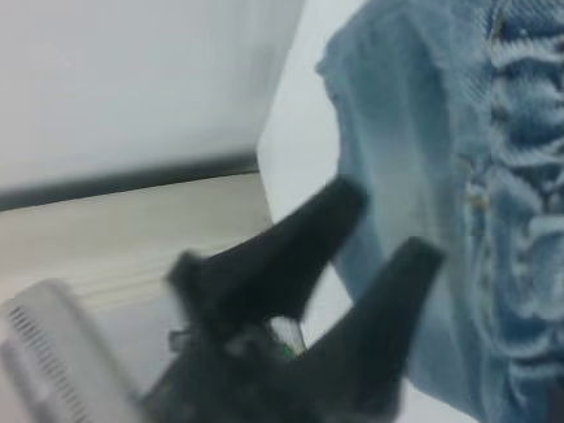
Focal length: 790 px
Prompt: I want the one farther from the camera, point (12, 104) or point (108, 152).
Response: point (108, 152)

Prompt: I need the actual distance from point (31, 14) to point (108, 152), not the on-screen one. Answer in millimetres.
Response: 372

Prompt: Who is nearer to the camera, point (7, 212) or point (31, 14)?
Response: point (31, 14)

